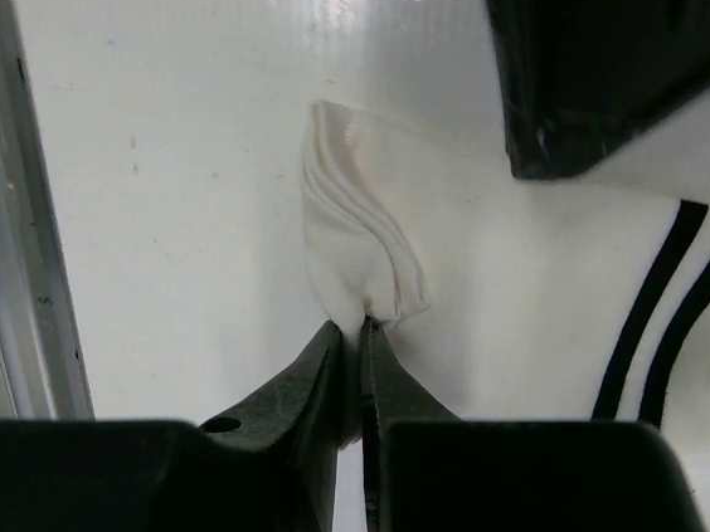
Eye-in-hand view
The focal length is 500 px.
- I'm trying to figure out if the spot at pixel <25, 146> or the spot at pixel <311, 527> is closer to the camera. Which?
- The spot at pixel <311, 527>
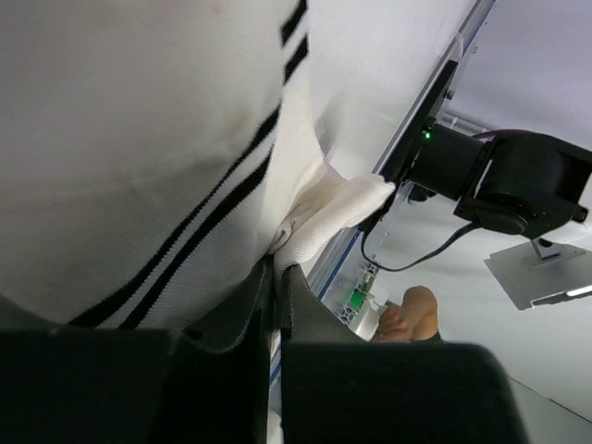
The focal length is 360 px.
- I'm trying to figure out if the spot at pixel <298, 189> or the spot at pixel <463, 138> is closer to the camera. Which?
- The spot at pixel <298, 189>
